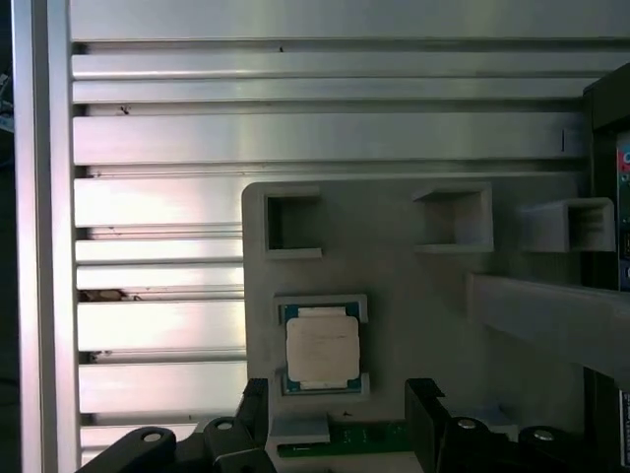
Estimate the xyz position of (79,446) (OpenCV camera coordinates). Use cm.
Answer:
(-15.0, 13.1, 24.7)

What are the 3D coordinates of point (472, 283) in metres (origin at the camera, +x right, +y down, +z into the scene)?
(0.100, 0.026, 0.244)

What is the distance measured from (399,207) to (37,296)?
23.5 cm

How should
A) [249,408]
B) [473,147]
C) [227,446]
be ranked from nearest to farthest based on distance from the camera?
[227,446], [249,408], [473,147]

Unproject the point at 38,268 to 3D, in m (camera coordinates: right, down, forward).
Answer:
(-0.174, 0.017, 0.245)

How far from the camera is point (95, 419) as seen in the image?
249 millimetres

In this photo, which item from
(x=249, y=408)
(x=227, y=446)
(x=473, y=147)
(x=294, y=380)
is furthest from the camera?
(x=473, y=147)

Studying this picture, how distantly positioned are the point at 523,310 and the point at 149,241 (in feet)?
0.72

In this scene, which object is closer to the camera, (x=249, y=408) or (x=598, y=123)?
(x=249, y=408)

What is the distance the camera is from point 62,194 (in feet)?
0.81

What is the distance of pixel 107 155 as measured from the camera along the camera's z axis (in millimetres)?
247

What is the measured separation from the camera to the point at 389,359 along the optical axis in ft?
0.81

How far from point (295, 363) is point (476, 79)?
21.4cm

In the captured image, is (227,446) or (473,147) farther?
(473,147)

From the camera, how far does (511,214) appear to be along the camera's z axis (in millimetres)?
247

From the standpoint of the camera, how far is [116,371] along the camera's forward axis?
0.25 meters

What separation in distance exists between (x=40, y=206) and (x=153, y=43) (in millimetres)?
126

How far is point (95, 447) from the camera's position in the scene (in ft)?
0.81

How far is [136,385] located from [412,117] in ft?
0.81

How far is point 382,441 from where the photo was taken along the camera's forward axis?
0.749 feet

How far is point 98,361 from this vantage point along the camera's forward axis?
249 mm

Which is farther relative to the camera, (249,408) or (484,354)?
(484,354)

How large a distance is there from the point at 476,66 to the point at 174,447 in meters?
0.27
